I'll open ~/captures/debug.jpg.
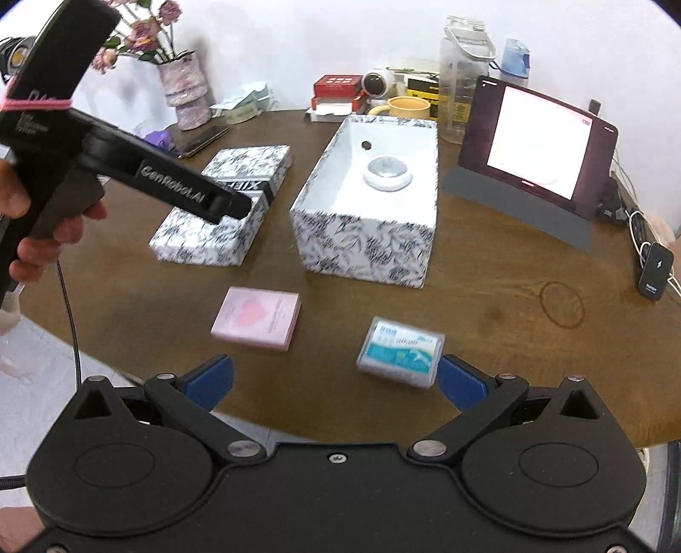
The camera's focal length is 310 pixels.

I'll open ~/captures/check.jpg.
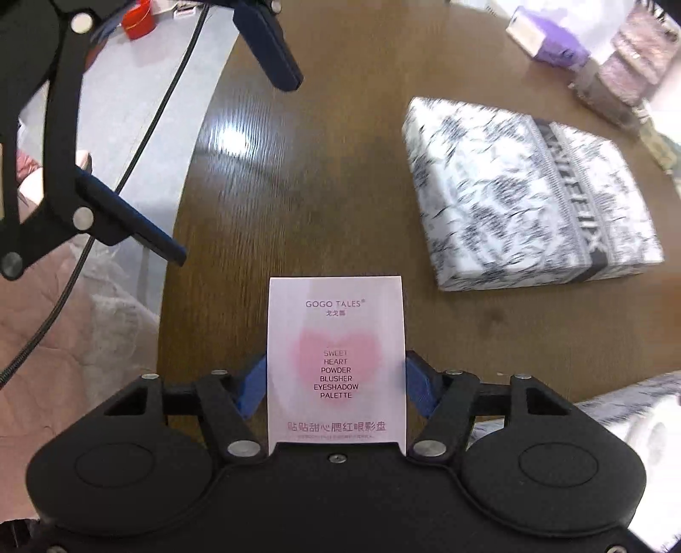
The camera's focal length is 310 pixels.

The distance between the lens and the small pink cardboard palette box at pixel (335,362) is 128 mm.
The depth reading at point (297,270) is 220 mm.
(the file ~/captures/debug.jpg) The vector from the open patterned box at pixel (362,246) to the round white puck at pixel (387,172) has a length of 202 mm.
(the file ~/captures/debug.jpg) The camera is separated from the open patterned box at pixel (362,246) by 347 mm.
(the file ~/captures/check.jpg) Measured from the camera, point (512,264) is 190 mm away.
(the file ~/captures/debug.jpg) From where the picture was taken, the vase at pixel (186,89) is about 699 mm away.
